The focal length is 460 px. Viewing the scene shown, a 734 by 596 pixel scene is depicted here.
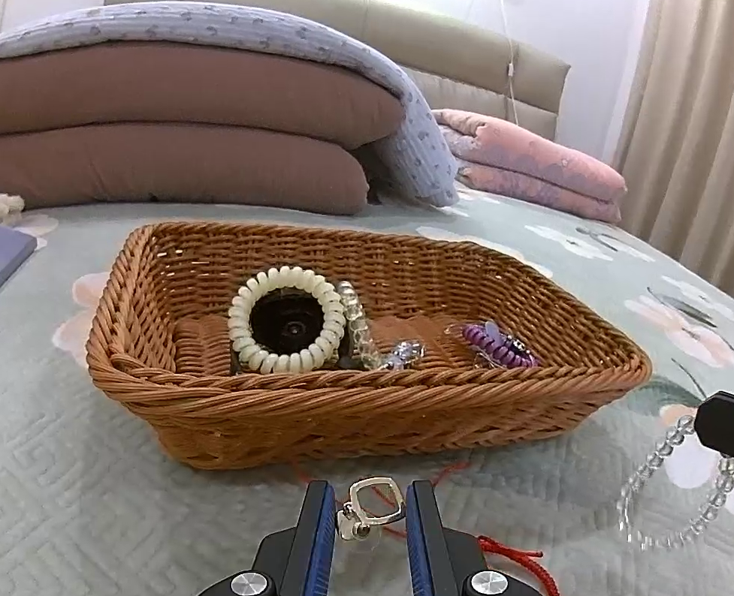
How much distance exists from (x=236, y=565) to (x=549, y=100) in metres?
2.167

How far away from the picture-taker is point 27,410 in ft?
0.620

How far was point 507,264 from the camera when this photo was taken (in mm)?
366

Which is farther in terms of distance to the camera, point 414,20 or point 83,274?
point 414,20

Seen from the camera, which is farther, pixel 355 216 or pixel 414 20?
pixel 414 20

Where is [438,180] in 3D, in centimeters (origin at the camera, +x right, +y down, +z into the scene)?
(11.7, -19.9, 75.7)

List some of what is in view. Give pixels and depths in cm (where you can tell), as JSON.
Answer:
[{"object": "bed", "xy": [8, 500], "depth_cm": 13.9}, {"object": "clear bead bracelet", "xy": [676, 491]}, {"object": "small gold earring", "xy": [371, 500]}, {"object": "wicker basket", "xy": [369, 401], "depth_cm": 15.6}]

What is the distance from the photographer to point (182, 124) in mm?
549

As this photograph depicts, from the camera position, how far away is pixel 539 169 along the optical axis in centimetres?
130.1

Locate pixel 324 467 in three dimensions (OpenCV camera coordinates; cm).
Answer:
(-2.0, 7.7, 20.1)

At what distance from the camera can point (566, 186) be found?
53.21 inches

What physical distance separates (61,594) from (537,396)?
0.682 ft

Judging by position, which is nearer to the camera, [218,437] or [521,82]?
[218,437]

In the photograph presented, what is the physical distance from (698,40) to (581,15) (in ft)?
1.971

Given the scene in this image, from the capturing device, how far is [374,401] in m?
0.157

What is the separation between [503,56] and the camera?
1.717 metres

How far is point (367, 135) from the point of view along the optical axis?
671 millimetres

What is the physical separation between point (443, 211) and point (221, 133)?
1.433 ft
